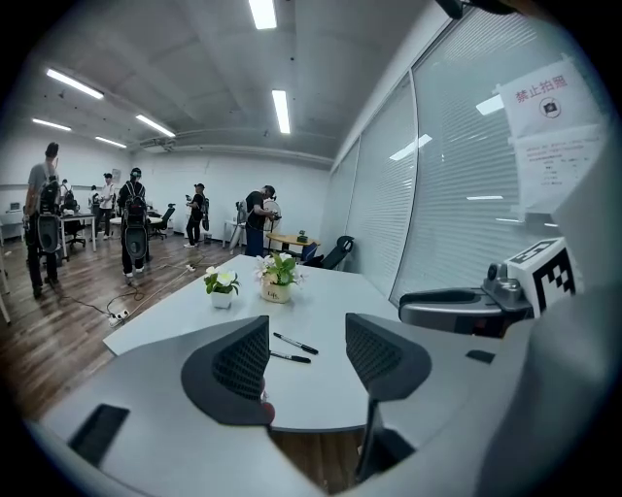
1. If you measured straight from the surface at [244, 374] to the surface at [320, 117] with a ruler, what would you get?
Approximately 403 cm
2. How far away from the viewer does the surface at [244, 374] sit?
Approximately 6 cm
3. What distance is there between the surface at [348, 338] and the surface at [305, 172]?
Approximately 421 cm
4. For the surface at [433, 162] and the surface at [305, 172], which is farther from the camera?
The surface at [305, 172]
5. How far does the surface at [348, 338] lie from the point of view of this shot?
Approximately 9 cm
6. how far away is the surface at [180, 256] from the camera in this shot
Approximately 241 cm
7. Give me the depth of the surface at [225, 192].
Approximately 367 cm
